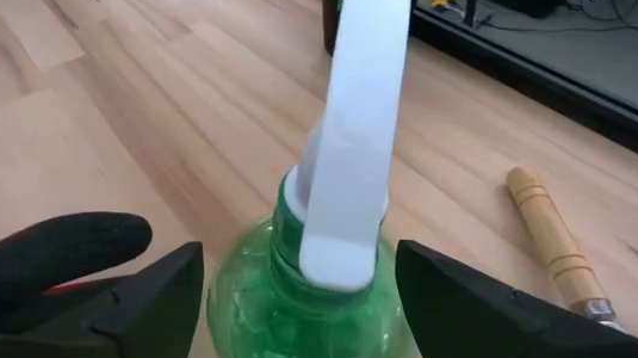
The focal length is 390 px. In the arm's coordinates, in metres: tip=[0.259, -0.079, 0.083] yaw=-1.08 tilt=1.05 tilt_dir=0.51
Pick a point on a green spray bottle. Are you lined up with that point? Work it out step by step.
Green spray bottle: pixel (305, 314)
Spot straight below the gripper: (303, 257)
Error right in the picture ≈ 0.002 m
Error up in the picture ≈ -0.005 m
Picture right, in the arm's axes = (cos(yaw), sin(yaw)) = (cos(-1.08), sin(-1.08)) = (0.471, -0.882)
Picture up, in the arm's axes = (-sin(yaw), cos(yaw)) = (0.882, 0.471)
Move = error right × picture right + error up × picture up = 0.002 × (0.471, -0.882) + (-0.005) × (0.882, 0.471) = (-0.003, -0.004) m
Target = tip + move = (0.259, -0.079) + (-0.003, -0.004) = (0.256, -0.083) m
Length of the move = √((-0.003)² + (-0.004)²) = 0.005 m
Lined up (within 0.02 m)? 0.005 < 0.02, so yes
